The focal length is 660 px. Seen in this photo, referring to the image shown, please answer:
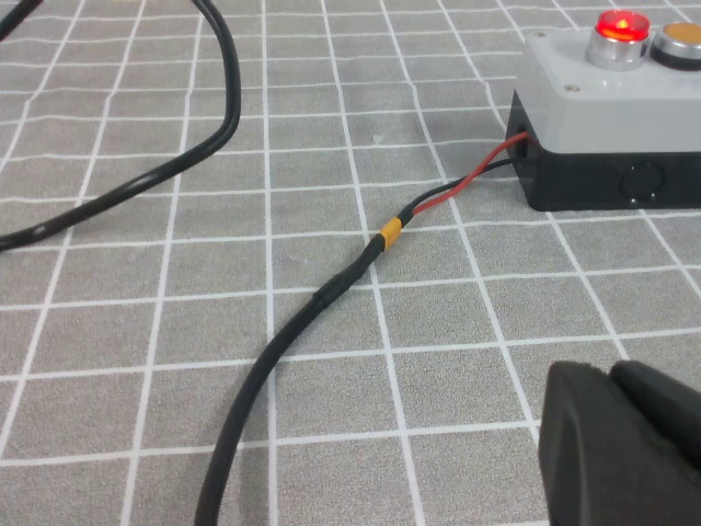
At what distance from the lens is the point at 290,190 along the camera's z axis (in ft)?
1.174

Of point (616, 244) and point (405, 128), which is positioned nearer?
point (616, 244)

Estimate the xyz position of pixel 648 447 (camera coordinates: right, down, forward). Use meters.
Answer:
(0.039, 0.023, 0.086)

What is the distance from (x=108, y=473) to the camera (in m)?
0.233

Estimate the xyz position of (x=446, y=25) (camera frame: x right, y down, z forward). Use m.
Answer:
(0.080, -0.190, 0.517)

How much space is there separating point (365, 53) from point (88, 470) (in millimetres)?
353

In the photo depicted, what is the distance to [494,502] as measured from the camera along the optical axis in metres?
0.226

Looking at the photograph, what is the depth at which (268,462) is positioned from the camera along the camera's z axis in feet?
0.776

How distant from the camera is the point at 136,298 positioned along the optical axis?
29.6 centimetres

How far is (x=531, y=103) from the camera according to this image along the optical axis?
0.337 meters

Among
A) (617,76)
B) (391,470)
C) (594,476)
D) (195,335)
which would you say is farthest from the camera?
(617,76)

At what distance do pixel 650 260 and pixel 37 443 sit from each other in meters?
0.275

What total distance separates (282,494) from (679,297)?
0.196 m

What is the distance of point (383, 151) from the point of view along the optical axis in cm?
38.6

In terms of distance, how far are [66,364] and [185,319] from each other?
5.0 cm

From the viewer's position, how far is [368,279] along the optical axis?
0.307m

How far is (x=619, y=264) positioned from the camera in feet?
1.033

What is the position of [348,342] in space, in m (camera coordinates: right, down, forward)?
(0.002, 0.030, 0.278)

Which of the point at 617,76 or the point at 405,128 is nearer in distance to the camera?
the point at 617,76

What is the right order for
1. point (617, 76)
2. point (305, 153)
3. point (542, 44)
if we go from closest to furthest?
point (617, 76) < point (542, 44) < point (305, 153)

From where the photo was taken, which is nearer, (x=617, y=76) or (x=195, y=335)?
(x=195, y=335)

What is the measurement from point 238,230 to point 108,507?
0.149m

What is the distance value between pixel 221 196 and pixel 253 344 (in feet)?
0.353
